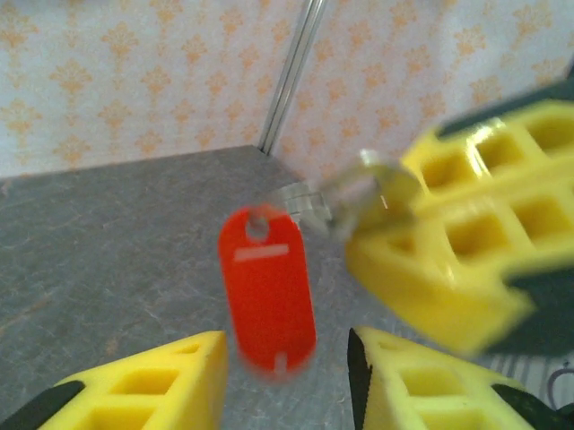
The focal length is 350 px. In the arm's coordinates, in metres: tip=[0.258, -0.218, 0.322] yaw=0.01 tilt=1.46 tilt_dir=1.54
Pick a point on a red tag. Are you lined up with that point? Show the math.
Red tag: pixel (265, 278)
Spot straight below the gripper: (287, 346)
Error right in the picture ≈ -0.011 m
Error up in the picture ≈ 0.005 m
Picture right, in the arm's axes = (cos(yaw), sin(yaw)) = (cos(0.01), sin(0.01)) = (1.000, 0.010)
Picture up, in the arm's axes = (-sin(yaw), cos(yaw)) = (-0.010, 1.000)
Move = error right × picture right + error up × picture up = -0.011 × (1.000, 0.010) + 0.005 × (-0.010, 1.000) = (-0.011, 0.005) m
New position = tip + move = (0.258, -0.218) + (-0.011, 0.005) = (0.247, -0.213) m
Length of the move = √((-0.011)² + 0.005²) = 0.012 m
Lined up (within 0.02 m)? 0.012 < 0.02, so yes
